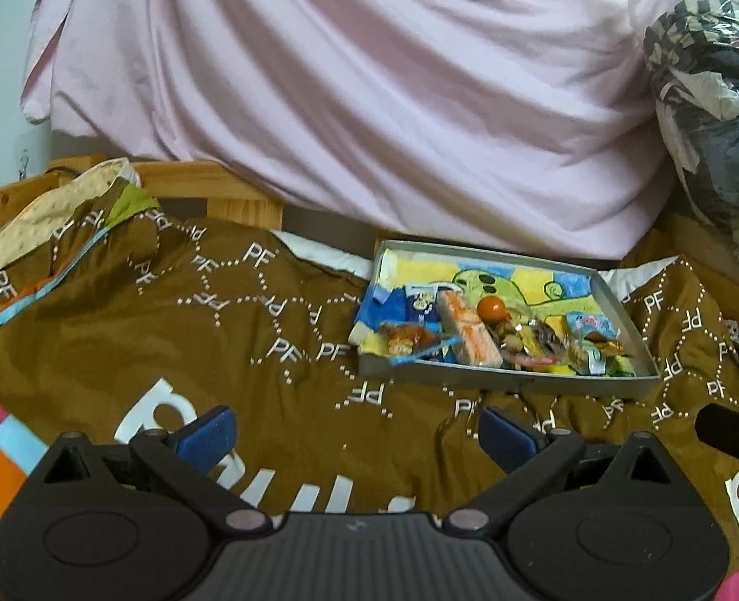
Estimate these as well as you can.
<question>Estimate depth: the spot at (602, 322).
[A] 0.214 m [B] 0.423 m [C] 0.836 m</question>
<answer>[B] 0.423 m</answer>
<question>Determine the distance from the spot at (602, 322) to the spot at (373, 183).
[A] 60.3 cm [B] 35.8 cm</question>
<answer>[B] 35.8 cm</answer>
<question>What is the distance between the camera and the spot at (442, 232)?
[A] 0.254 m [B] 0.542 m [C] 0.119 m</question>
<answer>[B] 0.542 m</answer>
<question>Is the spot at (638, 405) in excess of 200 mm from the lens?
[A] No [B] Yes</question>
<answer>[B] Yes</answer>
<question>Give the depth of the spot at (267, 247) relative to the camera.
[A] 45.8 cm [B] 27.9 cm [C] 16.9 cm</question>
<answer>[A] 45.8 cm</answer>
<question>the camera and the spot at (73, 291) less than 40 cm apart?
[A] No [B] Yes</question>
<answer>[B] Yes</answer>
